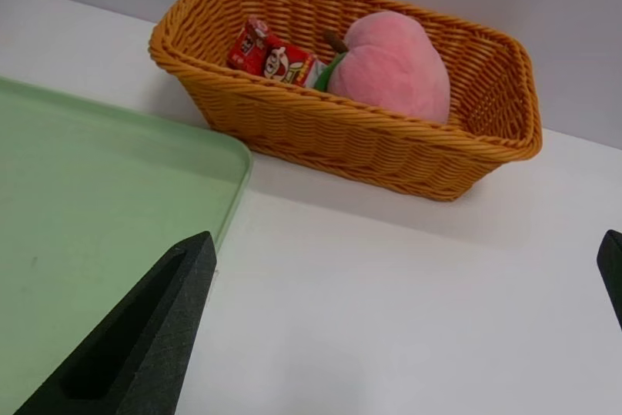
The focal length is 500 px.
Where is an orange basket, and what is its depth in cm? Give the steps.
Position in the image: (424, 158)
Opposite edges: (154, 29), (541, 136)
Size in pixels = sqrt((541 - 154)^2 + (136 - 29)^2) = 402 px
Real size ≈ 28.9 cm
Depth = focal length * real size / size in pixels = 500 * 28.9 / 402 = 35.9 cm
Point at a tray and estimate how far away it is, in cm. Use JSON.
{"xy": [38, 187], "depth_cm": 35.0}
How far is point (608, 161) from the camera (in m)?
0.536
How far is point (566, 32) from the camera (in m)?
0.477
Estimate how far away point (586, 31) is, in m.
0.475
